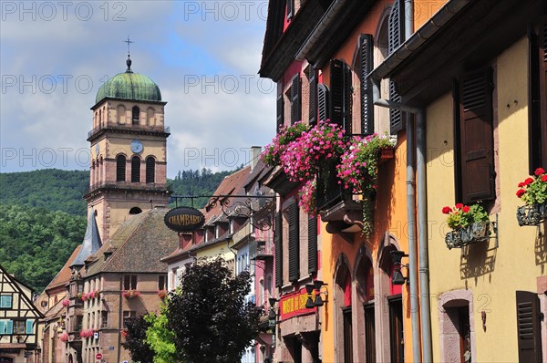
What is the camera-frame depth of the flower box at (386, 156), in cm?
1740.6
